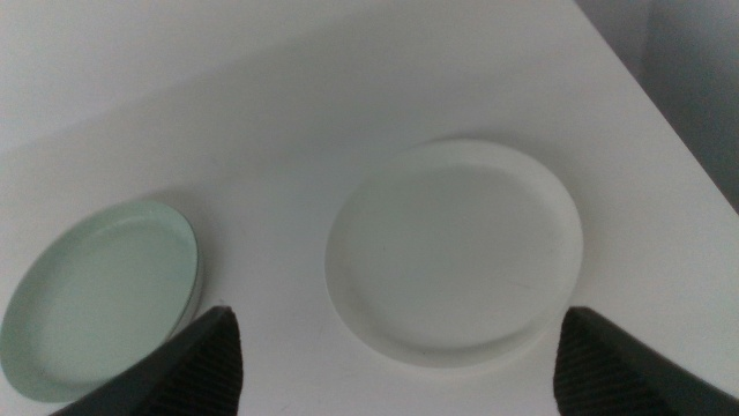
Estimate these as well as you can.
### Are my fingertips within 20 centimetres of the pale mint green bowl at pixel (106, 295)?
Nope

